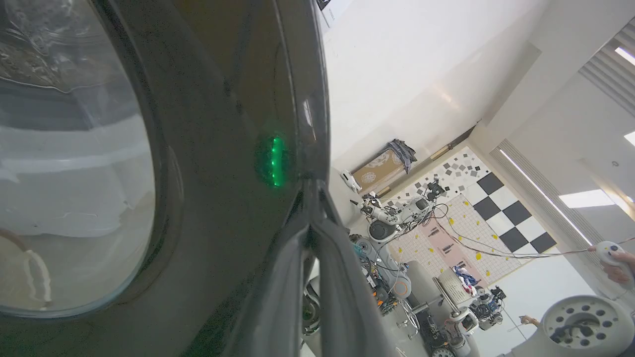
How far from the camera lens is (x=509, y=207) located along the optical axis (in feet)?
9.851

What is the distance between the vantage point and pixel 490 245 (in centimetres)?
292.4

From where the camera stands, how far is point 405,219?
1611 millimetres

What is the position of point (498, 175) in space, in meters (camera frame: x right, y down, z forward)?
(2.419, 0.042, 3.146)

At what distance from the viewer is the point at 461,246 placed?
3009 millimetres

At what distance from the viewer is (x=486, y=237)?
116.75 inches

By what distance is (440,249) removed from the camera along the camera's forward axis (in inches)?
120.61

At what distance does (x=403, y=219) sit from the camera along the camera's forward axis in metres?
1.607

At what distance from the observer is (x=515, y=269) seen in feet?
9.083

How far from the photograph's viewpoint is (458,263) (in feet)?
9.705
